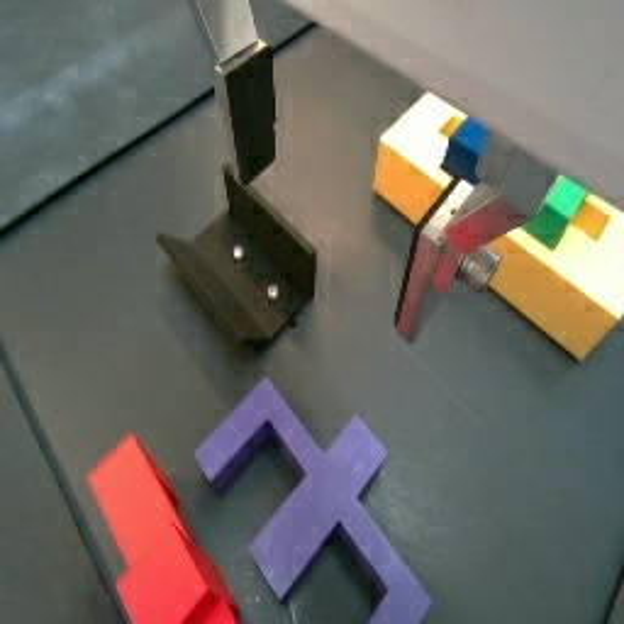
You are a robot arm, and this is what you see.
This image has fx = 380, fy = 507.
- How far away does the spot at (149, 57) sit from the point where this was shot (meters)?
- Approximately 0.453 m
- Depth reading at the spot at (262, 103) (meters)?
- Approximately 0.167 m
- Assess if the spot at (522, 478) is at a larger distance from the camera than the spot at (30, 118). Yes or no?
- No
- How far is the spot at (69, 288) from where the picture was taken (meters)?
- Approximately 0.365 m
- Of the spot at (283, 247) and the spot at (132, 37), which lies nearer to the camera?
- The spot at (283, 247)
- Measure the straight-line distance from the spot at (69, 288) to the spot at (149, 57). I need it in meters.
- Approximately 0.234 m
